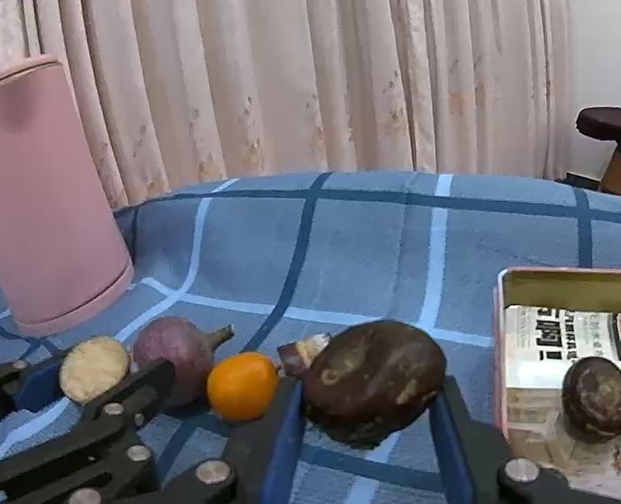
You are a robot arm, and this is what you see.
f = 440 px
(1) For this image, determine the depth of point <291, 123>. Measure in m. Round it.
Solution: Around 1.21 metres
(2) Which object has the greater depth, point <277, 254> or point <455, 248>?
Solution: Point <277, 254>
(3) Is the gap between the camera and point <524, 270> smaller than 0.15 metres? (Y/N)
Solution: N
